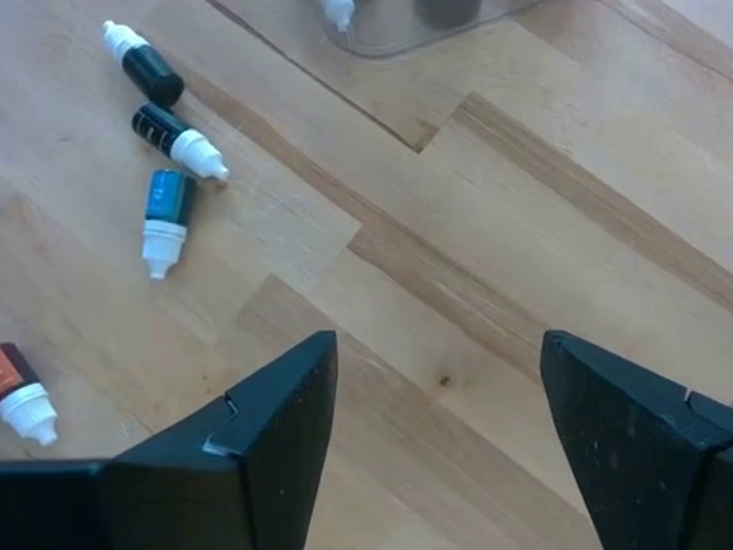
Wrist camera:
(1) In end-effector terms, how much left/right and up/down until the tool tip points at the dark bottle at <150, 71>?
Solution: 5.1 inches to the left, 2.5 inches up
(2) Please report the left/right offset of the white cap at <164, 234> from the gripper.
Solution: 4.6 inches to the left
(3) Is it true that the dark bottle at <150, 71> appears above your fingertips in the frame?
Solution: yes
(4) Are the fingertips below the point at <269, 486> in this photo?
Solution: no
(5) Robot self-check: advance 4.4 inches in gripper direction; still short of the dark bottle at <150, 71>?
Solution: yes
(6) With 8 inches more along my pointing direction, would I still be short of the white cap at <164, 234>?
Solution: no
